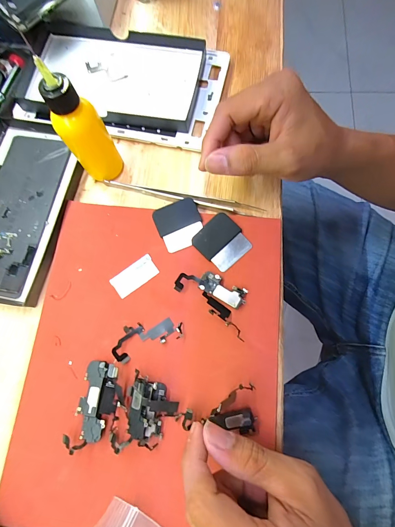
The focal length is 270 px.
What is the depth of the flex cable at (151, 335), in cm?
21.8
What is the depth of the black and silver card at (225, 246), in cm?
23.6
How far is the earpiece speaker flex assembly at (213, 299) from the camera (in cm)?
22.3
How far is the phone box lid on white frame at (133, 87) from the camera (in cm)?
27.7
